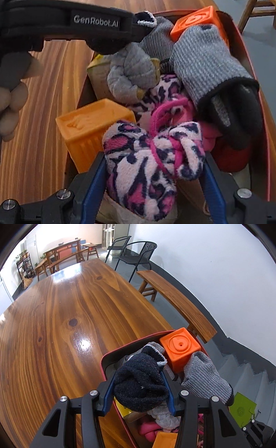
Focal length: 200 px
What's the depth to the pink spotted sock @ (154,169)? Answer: 98 mm
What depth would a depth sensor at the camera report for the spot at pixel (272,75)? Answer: 959 mm
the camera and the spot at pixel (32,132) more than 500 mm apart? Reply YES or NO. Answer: NO
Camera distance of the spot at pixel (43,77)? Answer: 337 mm
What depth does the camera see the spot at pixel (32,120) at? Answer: 298 mm
